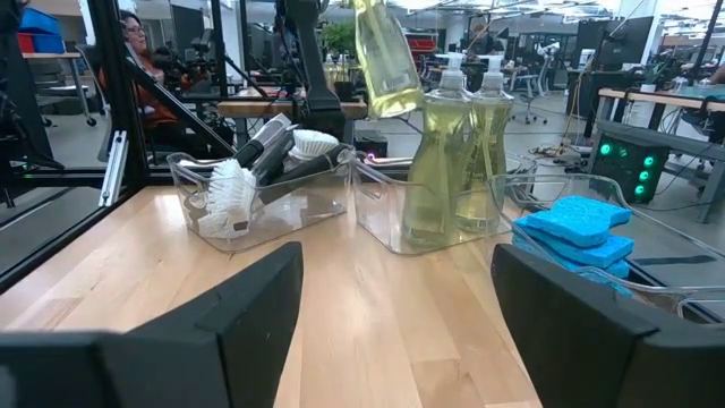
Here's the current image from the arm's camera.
Prompt: How far forward must the end effector still travel before its fingertips come level with the soap bottle at (391, 58)?
A: 4 centimeters
B: 9 centimeters
C: 41 centimeters
D: 20 centimeters
Response: C

